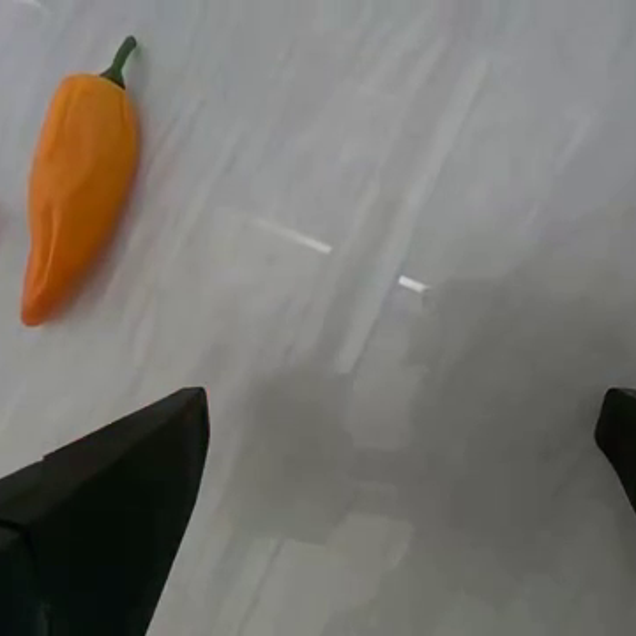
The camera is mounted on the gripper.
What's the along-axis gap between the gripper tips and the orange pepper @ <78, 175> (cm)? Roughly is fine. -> 3 centimeters
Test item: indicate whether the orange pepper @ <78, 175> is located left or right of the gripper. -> Left
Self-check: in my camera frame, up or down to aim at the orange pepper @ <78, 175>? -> Up
